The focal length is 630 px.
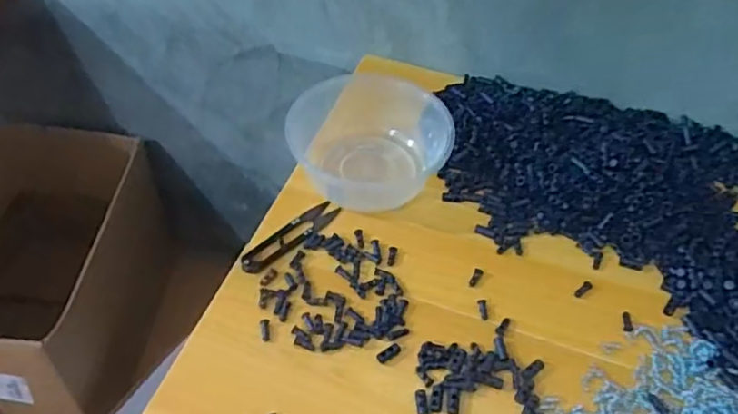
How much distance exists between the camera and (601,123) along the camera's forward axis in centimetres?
61.4

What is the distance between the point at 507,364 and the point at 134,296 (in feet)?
2.40

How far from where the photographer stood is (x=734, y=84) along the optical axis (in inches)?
23.57

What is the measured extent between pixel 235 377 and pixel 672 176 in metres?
0.41

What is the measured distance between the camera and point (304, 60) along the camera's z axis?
0.75 m

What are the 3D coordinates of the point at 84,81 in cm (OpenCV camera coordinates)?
(-42.7, -18.9, 94.7)

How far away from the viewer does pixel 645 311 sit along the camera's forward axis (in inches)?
19.74

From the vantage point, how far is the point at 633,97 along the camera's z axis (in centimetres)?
64.0

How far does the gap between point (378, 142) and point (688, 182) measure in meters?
0.29

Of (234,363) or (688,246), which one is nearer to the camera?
(234,363)

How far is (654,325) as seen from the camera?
493 millimetres

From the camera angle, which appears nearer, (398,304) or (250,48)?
(398,304)

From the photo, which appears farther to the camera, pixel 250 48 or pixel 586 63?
pixel 250 48

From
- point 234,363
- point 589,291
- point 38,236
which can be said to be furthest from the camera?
point 38,236

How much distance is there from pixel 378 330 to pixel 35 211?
713mm

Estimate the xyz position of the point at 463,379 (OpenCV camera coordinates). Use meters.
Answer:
(0.068, 0.124, 0.456)

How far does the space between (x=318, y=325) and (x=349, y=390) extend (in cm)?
5.7

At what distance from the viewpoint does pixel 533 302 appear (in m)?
0.50

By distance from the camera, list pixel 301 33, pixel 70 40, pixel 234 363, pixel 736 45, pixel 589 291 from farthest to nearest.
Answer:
pixel 70 40 → pixel 301 33 → pixel 736 45 → pixel 589 291 → pixel 234 363

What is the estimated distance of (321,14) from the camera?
2.279 ft

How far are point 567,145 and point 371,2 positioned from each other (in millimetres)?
254

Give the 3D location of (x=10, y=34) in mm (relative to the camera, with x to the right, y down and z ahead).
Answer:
(-508, -244, 896)

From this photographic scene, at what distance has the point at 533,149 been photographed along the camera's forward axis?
59.5 centimetres
